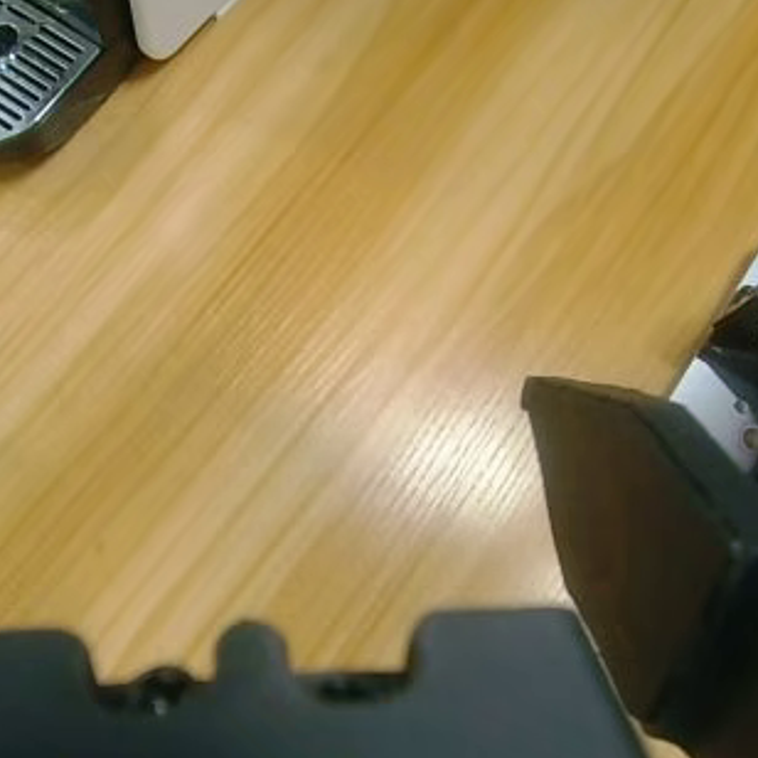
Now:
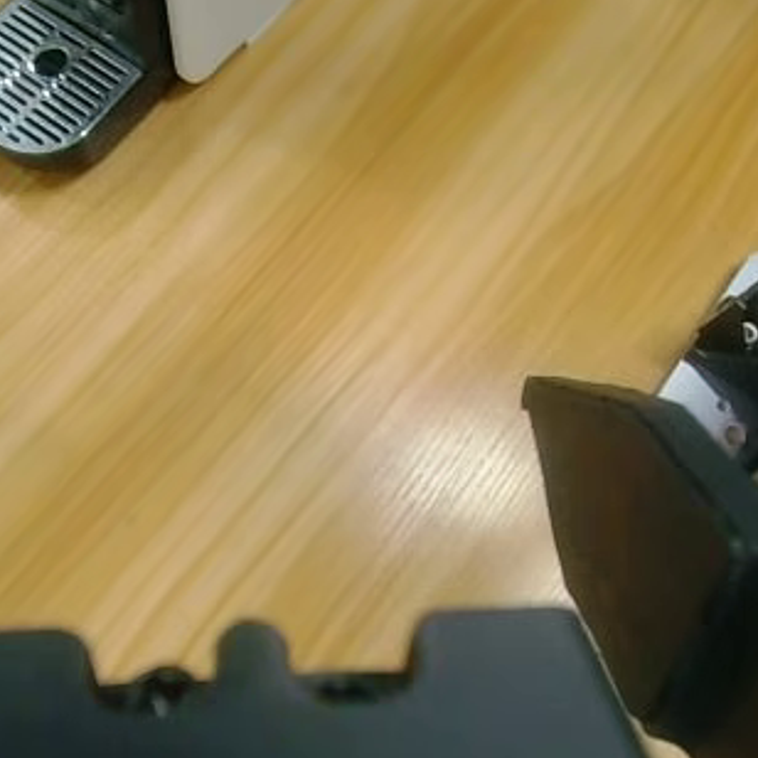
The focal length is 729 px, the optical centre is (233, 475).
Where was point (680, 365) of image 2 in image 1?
[694, 363]
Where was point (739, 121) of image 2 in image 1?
[752, 92]
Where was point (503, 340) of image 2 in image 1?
[501, 339]
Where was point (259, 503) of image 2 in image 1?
[240, 524]
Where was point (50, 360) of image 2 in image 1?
[9, 372]
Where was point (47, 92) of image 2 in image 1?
out of view
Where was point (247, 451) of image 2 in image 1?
[226, 468]
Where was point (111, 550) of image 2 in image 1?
[81, 580]
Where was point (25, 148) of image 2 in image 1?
out of view
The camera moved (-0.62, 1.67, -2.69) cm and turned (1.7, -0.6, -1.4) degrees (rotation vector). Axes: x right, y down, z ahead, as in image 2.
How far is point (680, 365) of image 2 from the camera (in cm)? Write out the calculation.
In image 1: (694, 363)
Lens distortion: small
With the camera's turn undone = (694, 363) rotated by (-1.7, 0.6, 1.4) degrees = (705, 396)
Disparity in y = 396 − 365 = 31 px
Pixels from centre = 396 − 475 = -79 px
Depth = (focal length × move down − pixels from centre × move ahead) ÷ disparity = (729 × 1.67 − (-79) × (-2.69)) ÷ 31 = (1217.43 − 212.51) ÷ 31 = 1004.92 ÷ 31 = 32.4 cm
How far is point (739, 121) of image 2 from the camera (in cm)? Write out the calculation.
In image 1: (752, 92)
Lens distortion: small
With the camera's turn undone = (752, 92) rotated by (-1.7, 0.6, 1.4) degrees = (765, 129)
Disparity in x = 765 − 739 = 26 px
Pixels from centre = 765 − 233 = 532 px
Depth = (focal length × move right − pixels from centre × move ahead) ÷ disparity = (729 × (-0.62) − 532 × (-2.69)) ÷ 26 = (-451.98 − (-1431.08)) ÷ 26 = 979.1 ÷ 26 = 37.7 cm
